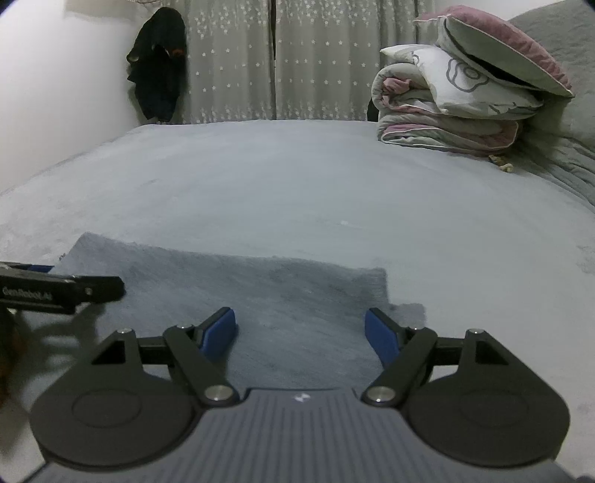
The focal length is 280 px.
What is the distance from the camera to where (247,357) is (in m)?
0.117

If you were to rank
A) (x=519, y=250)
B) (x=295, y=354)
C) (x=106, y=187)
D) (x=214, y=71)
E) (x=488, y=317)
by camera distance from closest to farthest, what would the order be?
(x=295, y=354), (x=488, y=317), (x=519, y=250), (x=106, y=187), (x=214, y=71)

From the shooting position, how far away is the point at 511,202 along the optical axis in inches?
14.28

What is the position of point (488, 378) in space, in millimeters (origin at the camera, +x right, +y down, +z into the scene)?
(49, 35, 54)

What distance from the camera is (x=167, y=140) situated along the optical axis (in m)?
0.929

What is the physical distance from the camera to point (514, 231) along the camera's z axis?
279 millimetres

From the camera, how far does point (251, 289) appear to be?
0.176 metres

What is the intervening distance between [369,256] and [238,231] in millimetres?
136

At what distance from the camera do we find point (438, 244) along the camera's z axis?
0.259 metres

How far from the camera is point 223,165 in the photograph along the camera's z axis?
535 millimetres

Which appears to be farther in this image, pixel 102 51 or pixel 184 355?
pixel 102 51

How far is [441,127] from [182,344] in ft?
2.797

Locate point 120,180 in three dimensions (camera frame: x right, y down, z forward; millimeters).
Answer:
(-395, -143, 506)

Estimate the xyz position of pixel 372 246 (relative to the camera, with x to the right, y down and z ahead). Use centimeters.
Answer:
(6.8, 0.1, 25.8)

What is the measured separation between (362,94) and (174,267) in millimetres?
2232

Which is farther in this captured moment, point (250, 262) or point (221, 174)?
point (221, 174)

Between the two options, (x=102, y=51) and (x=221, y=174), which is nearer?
(x=221, y=174)

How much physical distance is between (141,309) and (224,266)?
0.070m

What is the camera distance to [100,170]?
0.616 metres

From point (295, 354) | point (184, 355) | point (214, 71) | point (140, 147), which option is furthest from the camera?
point (214, 71)

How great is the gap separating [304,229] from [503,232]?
0.811 ft

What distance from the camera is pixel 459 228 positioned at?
287 mm

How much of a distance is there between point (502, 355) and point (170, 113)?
101.91 inches
